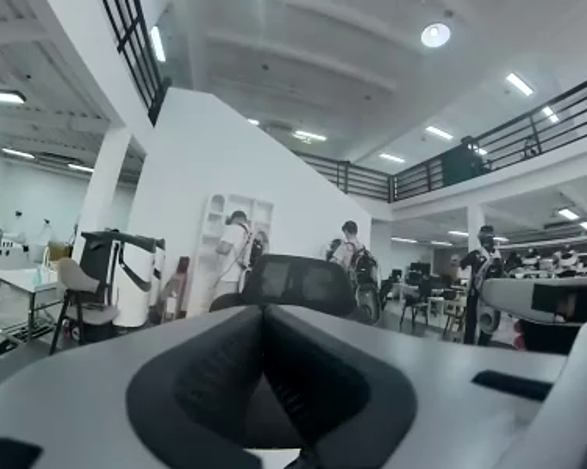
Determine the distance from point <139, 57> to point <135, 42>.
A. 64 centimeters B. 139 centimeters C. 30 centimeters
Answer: C. 30 centimeters
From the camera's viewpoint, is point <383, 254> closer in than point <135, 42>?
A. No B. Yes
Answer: A. No
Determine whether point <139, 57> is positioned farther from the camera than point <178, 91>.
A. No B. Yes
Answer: A. No
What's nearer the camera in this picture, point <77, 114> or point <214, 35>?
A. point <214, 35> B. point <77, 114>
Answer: B. point <77, 114>
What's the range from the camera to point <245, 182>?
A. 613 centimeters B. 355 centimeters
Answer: B. 355 centimeters
